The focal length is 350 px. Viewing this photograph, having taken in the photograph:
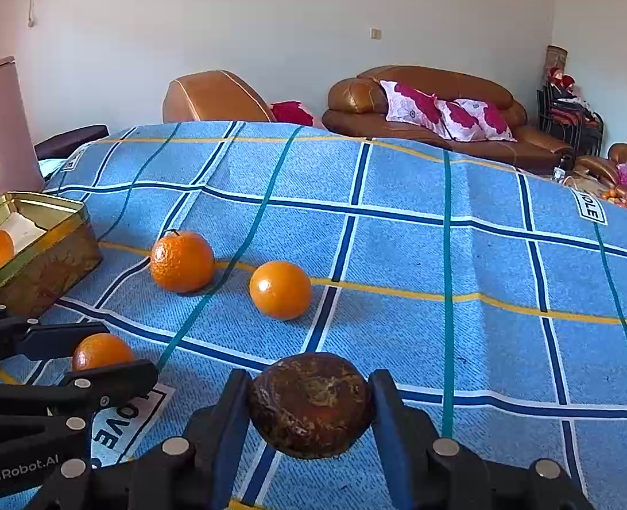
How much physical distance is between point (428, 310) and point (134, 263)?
0.225 metres

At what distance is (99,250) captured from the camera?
264 millimetres

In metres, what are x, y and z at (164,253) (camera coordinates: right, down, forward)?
(-0.099, -0.002, 0.221)

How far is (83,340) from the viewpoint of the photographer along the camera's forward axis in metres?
0.158

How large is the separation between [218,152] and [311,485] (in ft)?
1.056

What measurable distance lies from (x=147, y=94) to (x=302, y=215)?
235.6cm

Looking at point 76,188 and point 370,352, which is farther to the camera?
point 76,188

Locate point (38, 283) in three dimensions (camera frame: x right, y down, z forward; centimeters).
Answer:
(-20.3, 1.6, 20.2)

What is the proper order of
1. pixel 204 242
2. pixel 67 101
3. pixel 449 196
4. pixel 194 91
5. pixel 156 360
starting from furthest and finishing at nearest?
pixel 67 101, pixel 194 91, pixel 449 196, pixel 204 242, pixel 156 360

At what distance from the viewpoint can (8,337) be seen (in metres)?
0.124

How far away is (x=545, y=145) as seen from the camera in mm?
2521

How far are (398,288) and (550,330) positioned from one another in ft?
0.371

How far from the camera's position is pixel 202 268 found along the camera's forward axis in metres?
0.226

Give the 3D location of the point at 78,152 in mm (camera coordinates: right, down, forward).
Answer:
(-331, -155, 405)

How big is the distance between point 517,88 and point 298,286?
13.491ft

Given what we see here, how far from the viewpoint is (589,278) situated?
22.2 cm

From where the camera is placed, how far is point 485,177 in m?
0.294

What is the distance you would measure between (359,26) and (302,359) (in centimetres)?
289.9

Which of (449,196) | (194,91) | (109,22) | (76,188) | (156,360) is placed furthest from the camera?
(109,22)

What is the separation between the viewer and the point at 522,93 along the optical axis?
3150 mm

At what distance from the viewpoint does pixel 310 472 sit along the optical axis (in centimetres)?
13.0

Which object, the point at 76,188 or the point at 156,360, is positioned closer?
the point at 156,360

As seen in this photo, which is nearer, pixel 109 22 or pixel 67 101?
pixel 109 22
